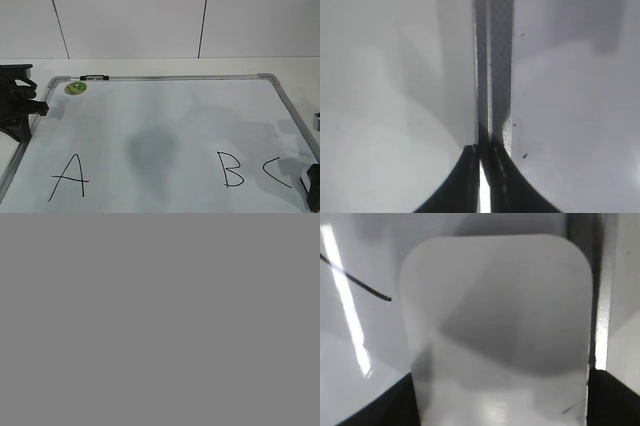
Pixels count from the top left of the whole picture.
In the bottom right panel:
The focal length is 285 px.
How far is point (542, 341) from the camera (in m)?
0.095
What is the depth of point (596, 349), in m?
0.130
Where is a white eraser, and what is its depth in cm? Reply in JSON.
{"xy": [494, 345], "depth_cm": 9.6}
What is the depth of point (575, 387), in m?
0.100
